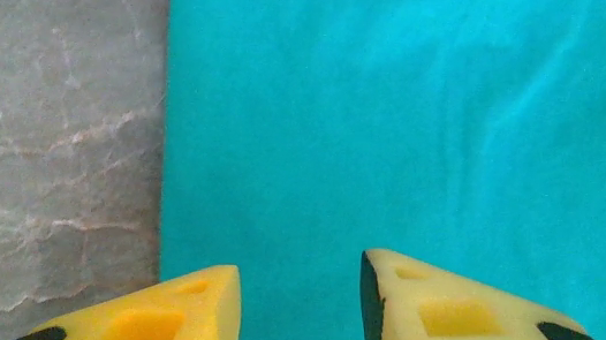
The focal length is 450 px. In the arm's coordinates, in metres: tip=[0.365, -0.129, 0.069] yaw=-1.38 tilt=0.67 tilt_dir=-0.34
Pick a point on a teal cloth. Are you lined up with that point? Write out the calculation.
Teal cloth: pixel (418, 66)
Where the gripper would land if lowered straight down: (237, 235)
Offset right in the image ≈ 0.068 m
Offset up in the image ≈ 0.058 m
Image right, in the arm's axes = (cos(yaw), sin(yaw)) = (cos(-1.38), sin(-1.38)) = (0.190, -0.982)
Image up, in the arm's axes = (-sin(yaw), cos(yaw)) = (0.982, 0.190)
Move = offset right * image right + offset up * image up = 0.068 * (0.190, -0.982) + 0.058 * (0.982, 0.190) = (0.070, -0.056) m
New position = tip + move = (0.365, -0.129) + (0.070, -0.056) = (0.435, -0.185) m
Length of the move = sqrt(0.070^2 + (-0.056)^2) = 0.090 m
Lined up (within 0.02 m)? 0.090 >= 0.02, so no
